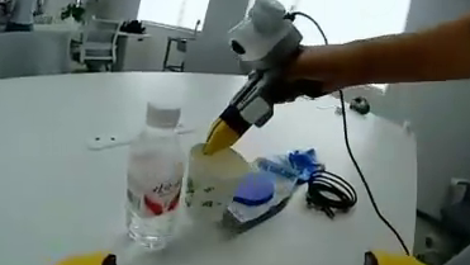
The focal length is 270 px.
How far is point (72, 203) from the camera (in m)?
0.309
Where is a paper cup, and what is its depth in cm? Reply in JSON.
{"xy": [214, 174], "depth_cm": 29.2}
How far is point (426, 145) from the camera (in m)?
1.985
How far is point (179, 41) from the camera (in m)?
3.008
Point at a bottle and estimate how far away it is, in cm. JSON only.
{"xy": [155, 173], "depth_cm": 24.4}
